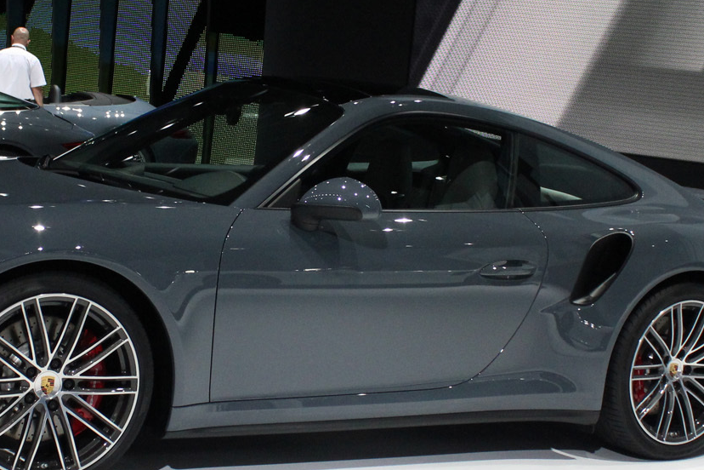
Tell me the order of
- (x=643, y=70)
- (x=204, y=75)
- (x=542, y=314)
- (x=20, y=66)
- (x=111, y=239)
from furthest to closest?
(x=204, y=75)
(x=20, y=66)
(x=643, y=70)
(x=542, y=314)
(x=111, y=239)

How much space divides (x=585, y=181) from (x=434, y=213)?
2.29 ft

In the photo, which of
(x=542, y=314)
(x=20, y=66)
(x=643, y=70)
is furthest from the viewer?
(x=20, y=66)

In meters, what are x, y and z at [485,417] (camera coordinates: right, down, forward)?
(0.43, 0.59, 4.08)

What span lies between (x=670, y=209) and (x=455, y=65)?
2612mm

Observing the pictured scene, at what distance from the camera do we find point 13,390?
3.32 m

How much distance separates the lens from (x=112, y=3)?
16.4m

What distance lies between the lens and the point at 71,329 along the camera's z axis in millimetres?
3367

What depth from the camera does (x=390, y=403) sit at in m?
3.86

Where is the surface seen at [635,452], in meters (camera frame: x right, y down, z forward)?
(0.99, 0.76, 4.41)

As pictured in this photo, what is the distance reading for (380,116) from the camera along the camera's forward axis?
402 cm

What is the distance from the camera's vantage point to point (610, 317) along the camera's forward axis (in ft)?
13.8

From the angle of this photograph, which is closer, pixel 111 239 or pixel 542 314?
pixel 111 239

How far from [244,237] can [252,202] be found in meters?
0.15

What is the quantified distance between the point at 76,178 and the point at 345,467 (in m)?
1.26

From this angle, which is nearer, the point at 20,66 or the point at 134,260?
the point at 134,260

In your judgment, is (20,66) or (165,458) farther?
(20,66)

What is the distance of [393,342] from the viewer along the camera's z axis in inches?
151

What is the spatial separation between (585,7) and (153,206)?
357 cm

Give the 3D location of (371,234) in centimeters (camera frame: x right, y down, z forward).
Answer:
(6, 0, 381)

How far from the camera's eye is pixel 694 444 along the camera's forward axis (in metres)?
4.51

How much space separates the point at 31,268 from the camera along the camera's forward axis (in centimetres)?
332

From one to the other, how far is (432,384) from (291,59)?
3.73 meters
